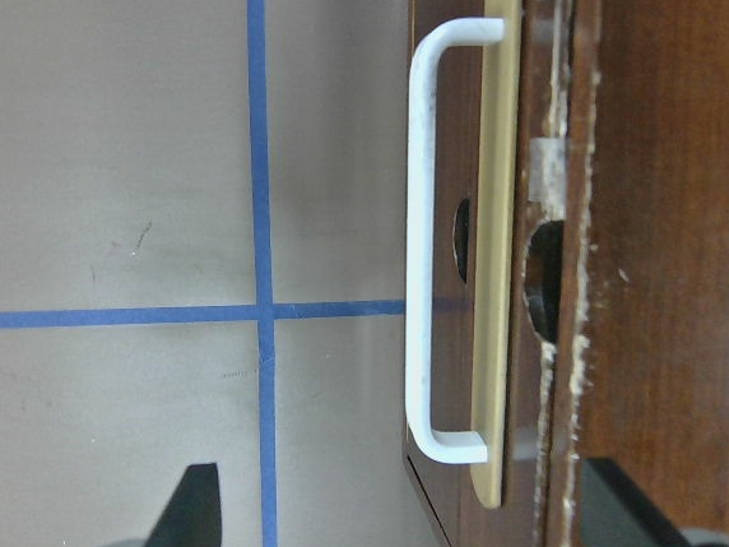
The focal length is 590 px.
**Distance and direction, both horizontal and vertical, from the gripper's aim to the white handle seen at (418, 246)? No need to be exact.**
right: 1 cm, then up: 6 cm

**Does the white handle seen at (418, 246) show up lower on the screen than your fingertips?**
no

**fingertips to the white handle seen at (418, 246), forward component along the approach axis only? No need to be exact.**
around 6 cm

